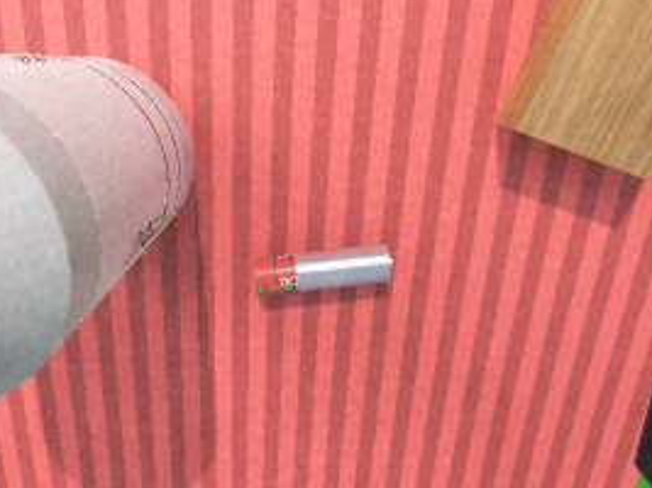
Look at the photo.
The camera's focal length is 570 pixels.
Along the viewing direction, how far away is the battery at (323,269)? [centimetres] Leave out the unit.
20.5

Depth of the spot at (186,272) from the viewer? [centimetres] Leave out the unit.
21.9

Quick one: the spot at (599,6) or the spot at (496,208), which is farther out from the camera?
spot at (496,208)

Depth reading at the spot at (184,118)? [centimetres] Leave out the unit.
20.1

